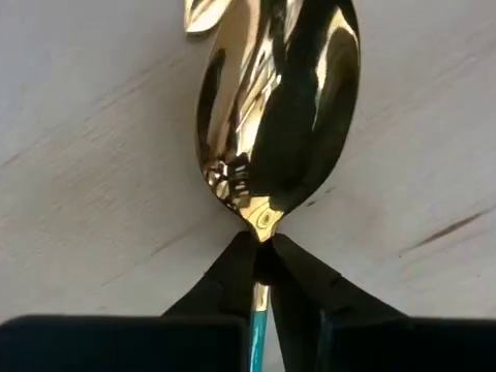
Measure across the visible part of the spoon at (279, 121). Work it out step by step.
True span ~ 4.1 cm
Edges: (196, 121), (349, 121)
Span in the image = 349 - 196 = 153 px
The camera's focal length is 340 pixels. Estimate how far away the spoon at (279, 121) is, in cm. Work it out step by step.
Distance = focal length * true span / span in the image = 340 * 4.1 / 153 = 9.1 cm
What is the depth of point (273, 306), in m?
0.088
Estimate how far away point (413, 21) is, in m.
0.090
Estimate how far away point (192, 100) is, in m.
0.091
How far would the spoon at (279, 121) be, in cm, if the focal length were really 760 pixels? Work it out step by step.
Distance = focal length * true span / span in the image = 760 * 4.1 / 153 = 20.4 cm
